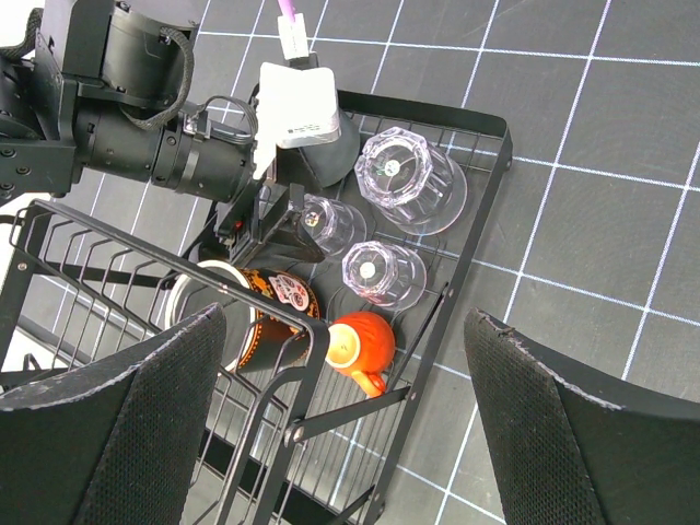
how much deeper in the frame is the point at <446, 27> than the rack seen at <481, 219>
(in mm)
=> ~85 mm.
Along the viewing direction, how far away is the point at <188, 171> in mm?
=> ~291 mm.
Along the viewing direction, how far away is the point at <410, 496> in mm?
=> ~415 mm.
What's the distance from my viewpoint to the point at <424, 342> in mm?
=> ~431 mm.
